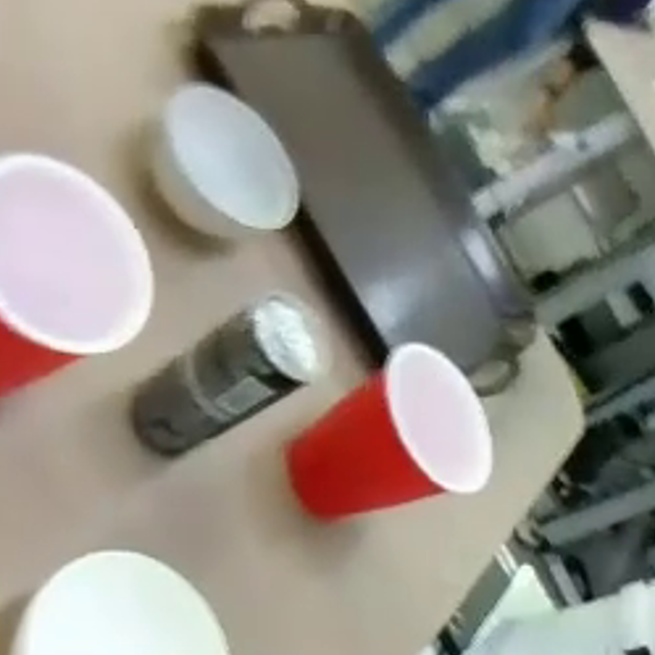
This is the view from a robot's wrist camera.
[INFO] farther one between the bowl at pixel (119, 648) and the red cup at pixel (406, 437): the red cup
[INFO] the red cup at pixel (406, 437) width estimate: 7.9 cm
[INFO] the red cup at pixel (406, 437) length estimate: 12.9 cm
